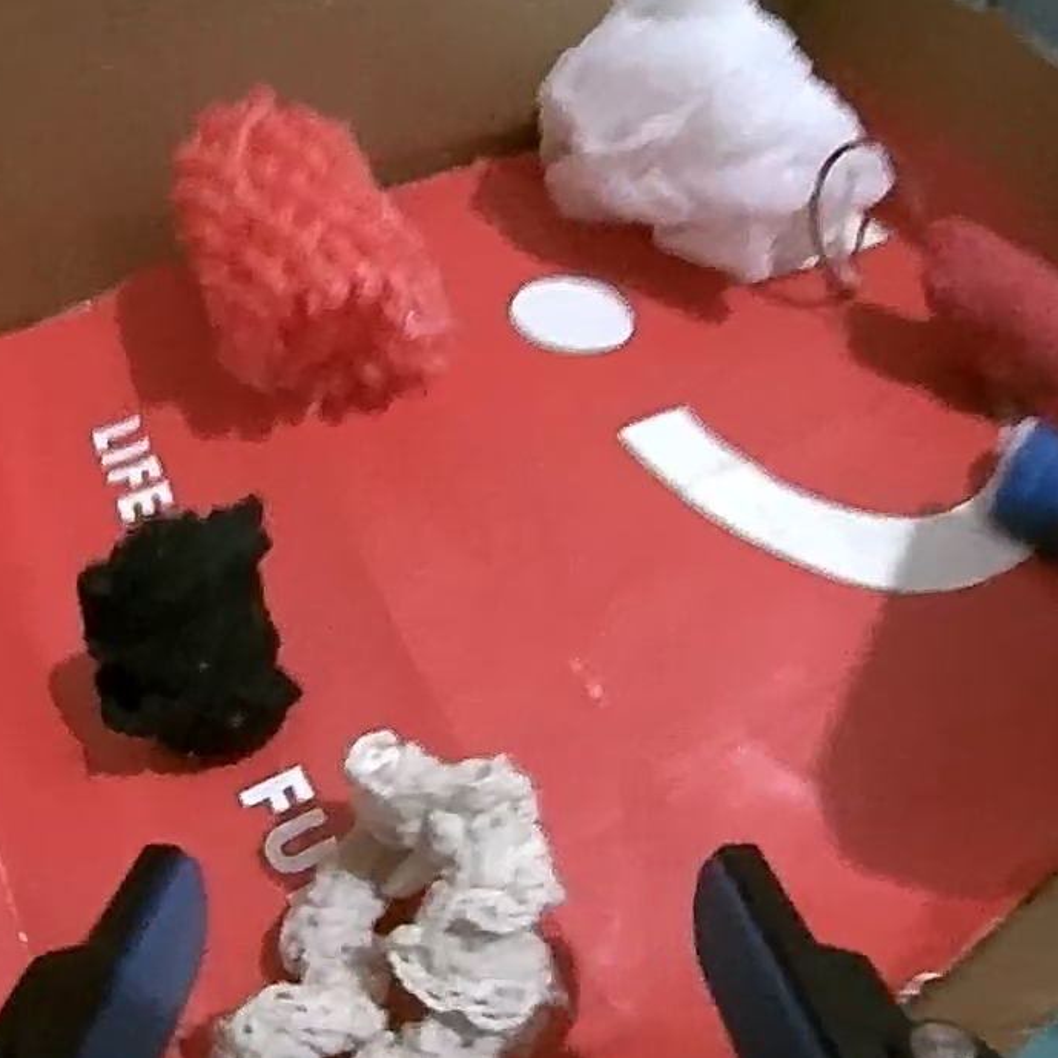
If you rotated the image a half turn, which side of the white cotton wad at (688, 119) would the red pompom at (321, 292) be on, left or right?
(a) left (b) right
b
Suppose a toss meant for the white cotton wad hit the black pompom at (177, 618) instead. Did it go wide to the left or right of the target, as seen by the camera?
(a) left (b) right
a
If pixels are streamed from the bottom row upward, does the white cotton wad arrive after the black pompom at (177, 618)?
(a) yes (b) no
a
